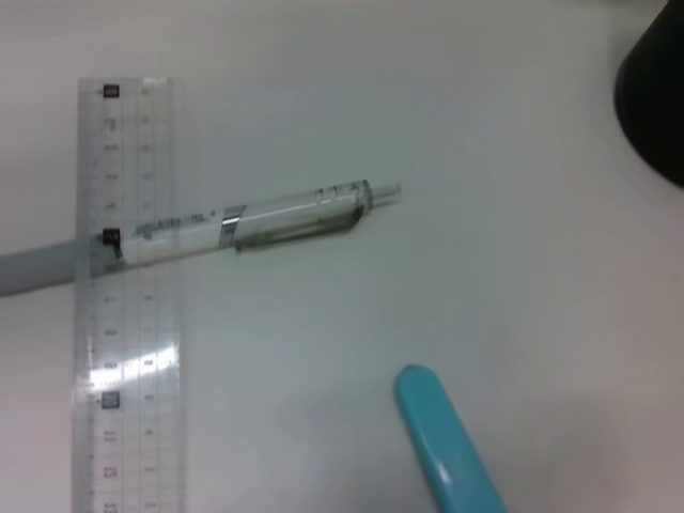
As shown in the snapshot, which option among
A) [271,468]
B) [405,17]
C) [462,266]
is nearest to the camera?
[271,468]

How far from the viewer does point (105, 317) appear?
0.199 meters

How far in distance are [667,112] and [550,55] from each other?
5.2 centimetres

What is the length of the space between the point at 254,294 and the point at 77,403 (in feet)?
0.199

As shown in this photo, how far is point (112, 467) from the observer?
0.607 feet

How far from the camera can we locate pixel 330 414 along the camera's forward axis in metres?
0.198

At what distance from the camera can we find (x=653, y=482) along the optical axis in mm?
201

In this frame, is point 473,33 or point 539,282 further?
point 473,33

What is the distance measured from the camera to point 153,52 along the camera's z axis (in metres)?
0.241

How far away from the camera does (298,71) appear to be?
0.245m

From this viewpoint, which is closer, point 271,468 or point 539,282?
point 271,468

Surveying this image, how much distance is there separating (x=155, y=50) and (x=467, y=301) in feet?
0.480

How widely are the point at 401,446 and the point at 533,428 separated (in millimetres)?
42

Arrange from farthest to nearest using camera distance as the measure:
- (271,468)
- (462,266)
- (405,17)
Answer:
1. (405,17)
2. (462,266)
3. (271,468)

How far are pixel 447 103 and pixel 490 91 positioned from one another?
0.018m

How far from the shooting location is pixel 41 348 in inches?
7.70

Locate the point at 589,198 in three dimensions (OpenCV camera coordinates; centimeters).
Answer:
(8.7, -2.2, 23.7)

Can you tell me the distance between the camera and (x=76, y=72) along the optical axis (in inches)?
9.25

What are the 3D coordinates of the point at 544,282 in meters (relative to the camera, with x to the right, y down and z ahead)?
(0.067, 0.008, 0.222)

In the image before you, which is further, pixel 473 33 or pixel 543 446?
pixel 473 33

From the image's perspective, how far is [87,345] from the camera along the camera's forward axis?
19.6 cm

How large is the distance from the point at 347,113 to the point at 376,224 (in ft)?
0.151

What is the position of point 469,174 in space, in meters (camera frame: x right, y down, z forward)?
(0.044, -0.030, 0.235)
